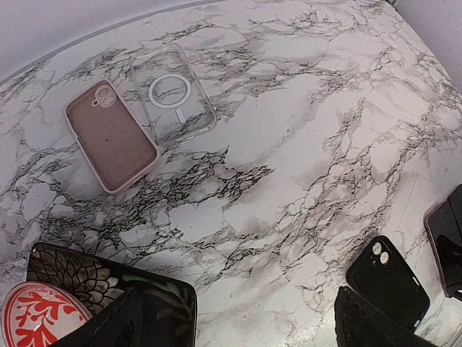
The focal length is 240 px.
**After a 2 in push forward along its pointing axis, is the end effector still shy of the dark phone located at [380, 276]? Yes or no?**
yes

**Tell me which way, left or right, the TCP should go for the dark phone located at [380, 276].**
right

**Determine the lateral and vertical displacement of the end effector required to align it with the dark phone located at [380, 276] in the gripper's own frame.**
right 7.0 in, then down 5.0 in

